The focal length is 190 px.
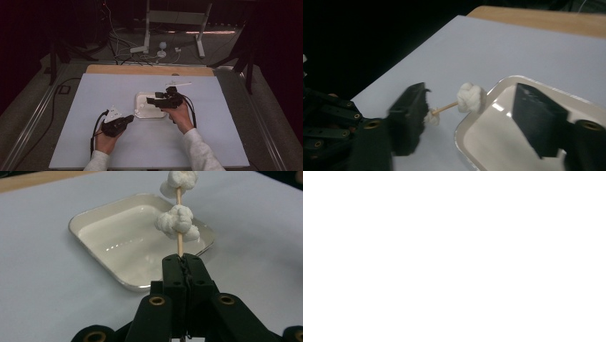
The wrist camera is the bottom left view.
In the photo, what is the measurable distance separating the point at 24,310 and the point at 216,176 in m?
0.441

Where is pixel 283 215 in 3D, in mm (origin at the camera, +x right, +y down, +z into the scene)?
(247, -77, 344)

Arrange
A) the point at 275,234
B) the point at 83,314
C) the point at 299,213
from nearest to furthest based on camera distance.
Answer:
the point at 83,314, the point at 275,234, the point at 299,213

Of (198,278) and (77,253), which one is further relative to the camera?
(77,253)

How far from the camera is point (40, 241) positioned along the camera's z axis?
24.9 cm

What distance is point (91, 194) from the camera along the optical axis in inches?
13.36

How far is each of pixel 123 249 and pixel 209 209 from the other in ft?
0.586

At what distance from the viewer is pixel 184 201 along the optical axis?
349 mm

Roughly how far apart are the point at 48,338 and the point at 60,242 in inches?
4.91

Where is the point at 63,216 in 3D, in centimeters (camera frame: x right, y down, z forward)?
(-12.9, -5.9, 28.9)

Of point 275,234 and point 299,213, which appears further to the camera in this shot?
point 299,213

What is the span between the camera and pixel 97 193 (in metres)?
0.343

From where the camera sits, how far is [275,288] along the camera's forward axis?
0.728 feet

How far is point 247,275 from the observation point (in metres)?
0.233

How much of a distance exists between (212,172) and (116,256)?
0.352 meters

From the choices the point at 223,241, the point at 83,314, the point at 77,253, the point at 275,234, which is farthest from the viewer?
the point at 275,234

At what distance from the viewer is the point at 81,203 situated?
0.318 m

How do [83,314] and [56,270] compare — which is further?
[56,270]

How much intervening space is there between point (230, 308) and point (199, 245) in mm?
204

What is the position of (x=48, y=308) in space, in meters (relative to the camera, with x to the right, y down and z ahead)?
(-0.098, 0.051, 0.185)

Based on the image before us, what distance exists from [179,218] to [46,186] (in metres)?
0.299

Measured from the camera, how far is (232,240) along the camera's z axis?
0.918 ft

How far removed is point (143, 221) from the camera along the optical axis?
293mm
